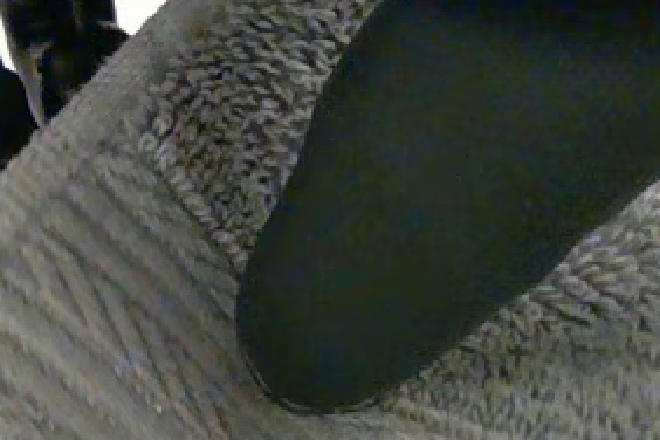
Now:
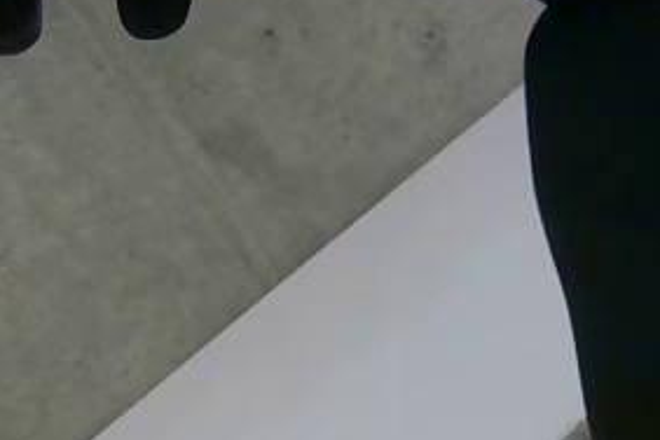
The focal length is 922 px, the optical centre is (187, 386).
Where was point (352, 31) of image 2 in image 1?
out of view
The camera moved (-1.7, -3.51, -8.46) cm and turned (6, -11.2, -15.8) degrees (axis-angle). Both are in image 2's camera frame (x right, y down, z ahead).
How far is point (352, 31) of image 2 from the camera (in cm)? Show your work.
Match in image 1: out of view, so can't triangulate
Depth: about 69.0 cm
